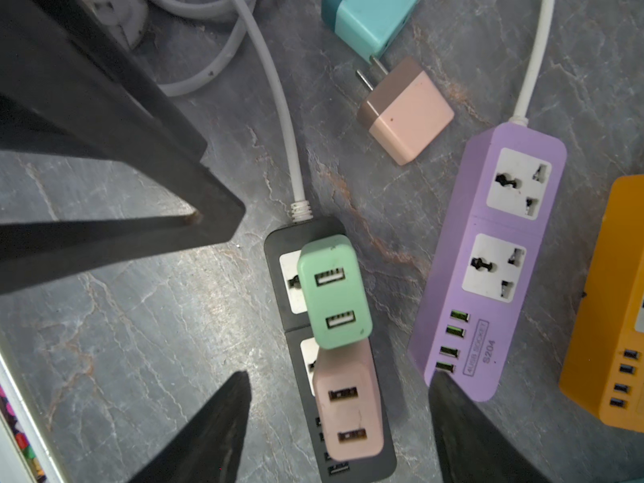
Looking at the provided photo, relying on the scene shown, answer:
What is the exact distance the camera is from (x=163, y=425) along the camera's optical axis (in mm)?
203

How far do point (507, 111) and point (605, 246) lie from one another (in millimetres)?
115

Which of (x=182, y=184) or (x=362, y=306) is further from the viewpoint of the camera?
(x=362, y=306)

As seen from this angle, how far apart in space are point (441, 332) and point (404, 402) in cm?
7.1

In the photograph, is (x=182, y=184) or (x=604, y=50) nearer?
(x=182, y=184)

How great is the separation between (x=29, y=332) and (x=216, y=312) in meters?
0.124

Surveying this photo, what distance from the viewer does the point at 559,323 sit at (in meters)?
0.195

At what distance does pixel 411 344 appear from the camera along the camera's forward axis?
0.627 ft

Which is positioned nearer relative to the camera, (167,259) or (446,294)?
(446,294)

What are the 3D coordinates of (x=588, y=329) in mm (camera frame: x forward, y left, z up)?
(184, -191, -59)

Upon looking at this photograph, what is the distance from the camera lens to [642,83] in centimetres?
17.9

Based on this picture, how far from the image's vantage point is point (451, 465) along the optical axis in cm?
8.0

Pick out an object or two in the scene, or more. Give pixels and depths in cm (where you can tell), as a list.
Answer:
- black power strip [277, 244]: 16.0 cm
- orange strip [616, 292]: 17.1 cm
- white cable [301, 206]
- pink plug [348, 410]: 12.0 cm

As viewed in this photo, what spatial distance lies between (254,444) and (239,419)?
144 millimetres

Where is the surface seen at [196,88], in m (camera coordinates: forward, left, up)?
(0.179, 0.081, 0.093)

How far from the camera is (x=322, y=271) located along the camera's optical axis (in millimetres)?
115

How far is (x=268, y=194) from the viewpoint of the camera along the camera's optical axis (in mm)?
188

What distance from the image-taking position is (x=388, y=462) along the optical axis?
0.568 feet
